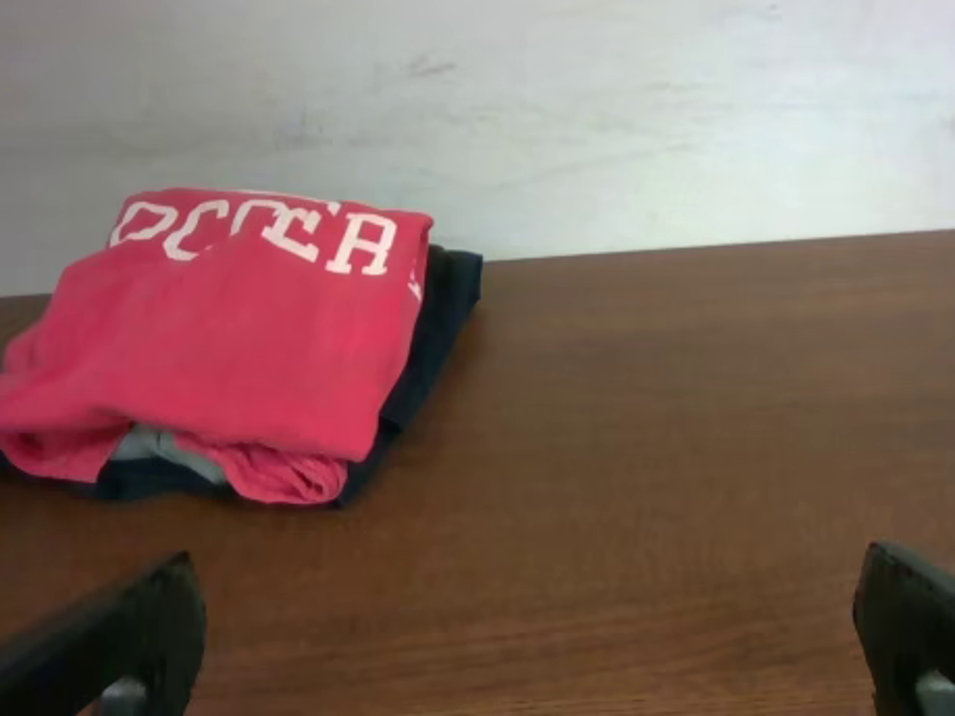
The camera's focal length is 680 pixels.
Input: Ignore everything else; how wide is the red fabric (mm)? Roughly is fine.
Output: 202
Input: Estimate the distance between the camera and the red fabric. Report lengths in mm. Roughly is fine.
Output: 344
